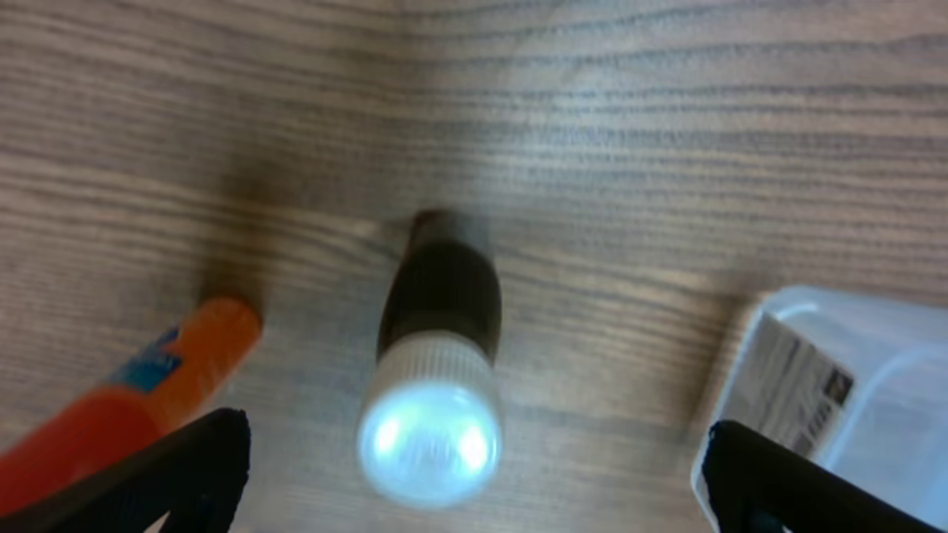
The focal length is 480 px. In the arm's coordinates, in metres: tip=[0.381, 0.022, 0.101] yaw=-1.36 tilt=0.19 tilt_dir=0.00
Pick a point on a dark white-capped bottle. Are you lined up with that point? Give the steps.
Dark white-capped bottle: pixel (433, 419)
Spot straight below the gripper: (471, 438)
Error right in the picture ≈ -0.007 m
Error up in the picture ≈ 0.009 m
Picture right, in the arm's axes = (cos(yaw), sin(yaw)) = (cos(-1.36), sin(-1.36)) = (0.209, -0.978)
Picture up, in the arm's axes = (-sin(yaw), cos(yaw)) = (0.978, 0.209)
Move = error right * picture right + error up * picture up = -0.007 * (0.209, -0.978) + 0.009 * (0.978, 0.209) = (0.007, 0.009) m
Goal = tip + move = (0.381, 0.022) + (0.007, 0.009) = (0.388, 0.031) m
Length of the move = sqrt(0.007^2 + 0.009^2) = 0.011 m
Lined up (within 0.02 m)? 0.011 < 0.02, so yes
